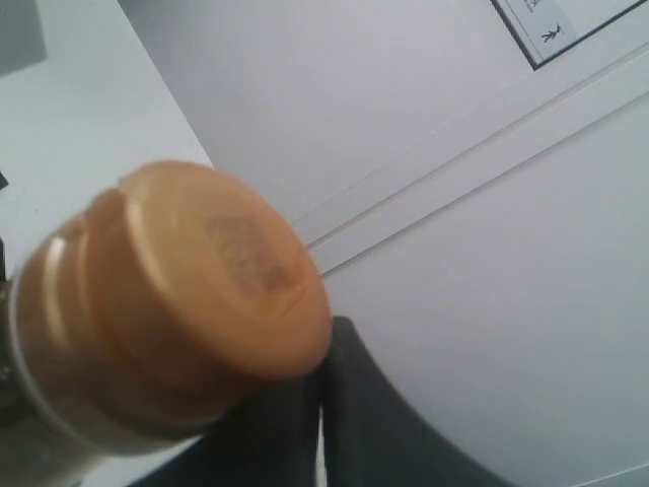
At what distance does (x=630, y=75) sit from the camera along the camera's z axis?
0.793 m

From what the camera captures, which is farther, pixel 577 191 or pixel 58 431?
pixel 577 191

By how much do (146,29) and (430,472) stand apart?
3.997 feet

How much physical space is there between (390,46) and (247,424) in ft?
3.051

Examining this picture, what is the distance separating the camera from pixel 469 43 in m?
0.874

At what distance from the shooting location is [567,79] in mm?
827

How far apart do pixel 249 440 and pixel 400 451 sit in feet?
0.066

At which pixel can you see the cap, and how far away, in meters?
[177, 294], 0.069 meters

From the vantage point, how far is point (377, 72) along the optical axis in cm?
94.0

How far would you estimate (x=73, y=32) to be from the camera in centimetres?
49.3

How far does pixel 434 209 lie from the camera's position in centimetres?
94.2

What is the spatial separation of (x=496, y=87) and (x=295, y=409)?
2.906 ft

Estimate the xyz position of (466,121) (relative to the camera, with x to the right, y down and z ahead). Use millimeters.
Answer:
(255, -179, 895)

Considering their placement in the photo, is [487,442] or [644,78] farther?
[487,442]

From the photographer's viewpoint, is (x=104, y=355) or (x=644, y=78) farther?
(x=644, y=78)

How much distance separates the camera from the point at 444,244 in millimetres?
944

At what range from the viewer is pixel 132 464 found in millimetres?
311

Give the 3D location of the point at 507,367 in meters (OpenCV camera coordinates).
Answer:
(0.341, 0.271, 0.933)
